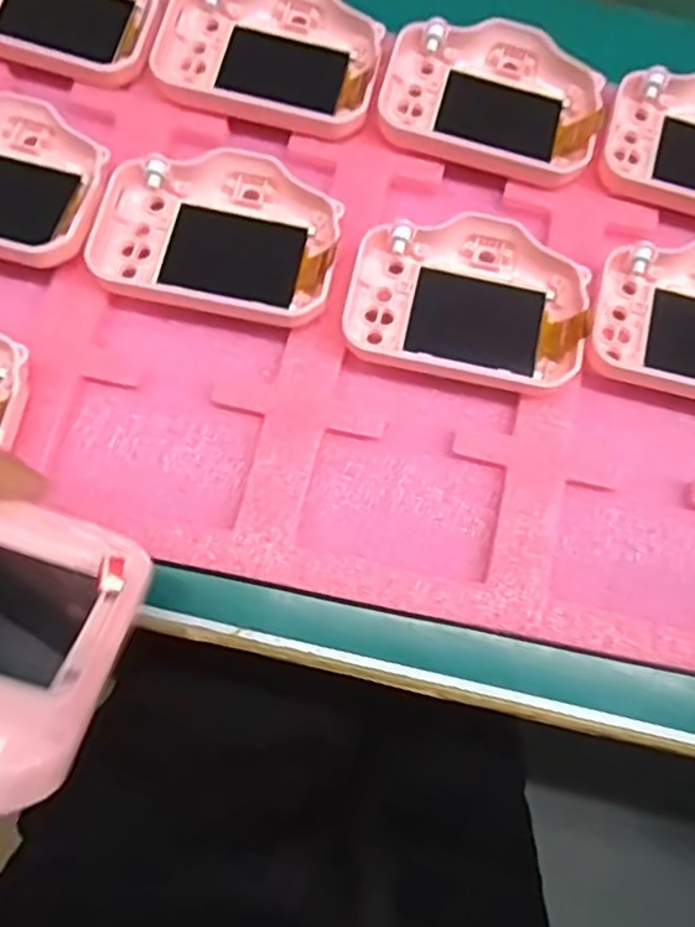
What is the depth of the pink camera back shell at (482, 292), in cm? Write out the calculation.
Endpoints: (343, 307), (590, 305)
Real size ≈ 8.9 cm
Size in pixels = √((590 − 343)² + (307 − 305)²) = 247 px
Focal length ≈ 740 px
Distance = focal length × real size ÷ size in pixels = 740 × 8.9 ÷ 247 = 26.7 cm
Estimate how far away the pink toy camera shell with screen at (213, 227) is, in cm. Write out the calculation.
Endpoints: (98, 208), (335, 255)
Real size ≈ 8.7 cm
Size in pixels = √((335 − 98)² + (255 − 208)²) = 242 px
Distance = focal length × real size ÷ size in pixels = 740 × 8.7 ÷ 242 = 26.6 cm
